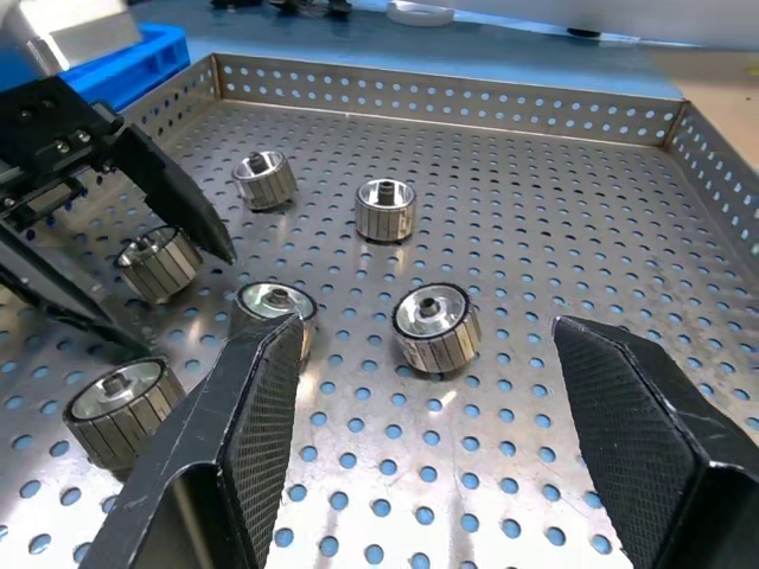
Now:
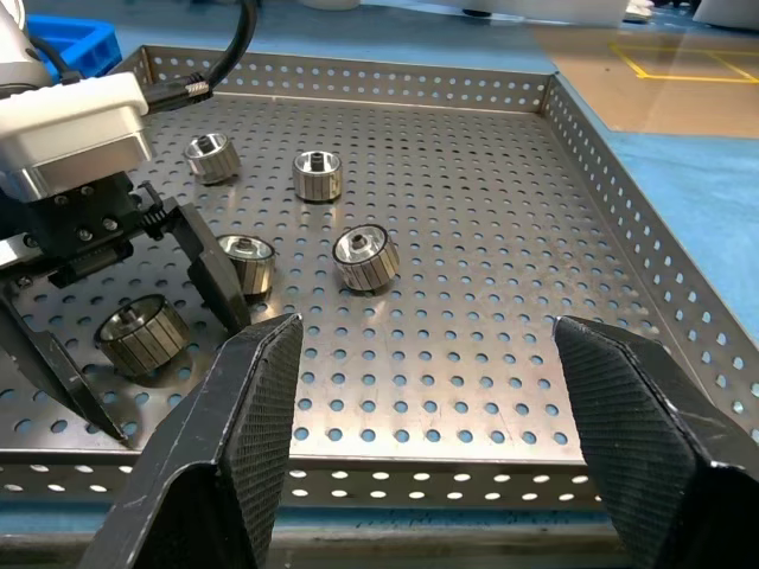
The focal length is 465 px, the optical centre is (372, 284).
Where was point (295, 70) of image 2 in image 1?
[374, 85]
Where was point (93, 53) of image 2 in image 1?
[157, 58]
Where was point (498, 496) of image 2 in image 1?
out of view
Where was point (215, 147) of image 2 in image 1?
[268, 167]
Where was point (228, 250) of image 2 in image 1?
[256, 304]
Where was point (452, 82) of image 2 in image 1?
[557, 105]
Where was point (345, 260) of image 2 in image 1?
[409, 331]
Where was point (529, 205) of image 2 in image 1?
[656, 267]
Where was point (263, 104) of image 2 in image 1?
[335, 122]
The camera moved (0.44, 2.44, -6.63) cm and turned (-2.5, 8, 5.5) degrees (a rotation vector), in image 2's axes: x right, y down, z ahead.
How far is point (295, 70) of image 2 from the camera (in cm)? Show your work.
Match in image 1: (374, 85)
Lens distortion: small
Corrected for the turn = (374, 85) rotated by (2.5, -8, -5.5) degrees = (287, 62)
Shift in x = 287 - 295 = -8 px, too small to triangulate
Depth ≈ 45.4 cm
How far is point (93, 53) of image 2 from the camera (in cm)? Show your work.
Match in image 1: (157, 58)
Lens distortion: small
Corrected for the turn = (157, 58) rotated by (2.5, -8, -5.5) degrees = (41, 39)
Shift in x = 41 - 93 = -52 px
Pixels from centre = 41 - 372 = -331 px
Depth = (focal length * move right - pixels from centre * move ahead) / shift = (465 * 0.44 - (-331) * (-6.63)) / (-52) = (204.6 - 2194.53) / (-52) = -1989.93 / (-52) = 38.3 cm
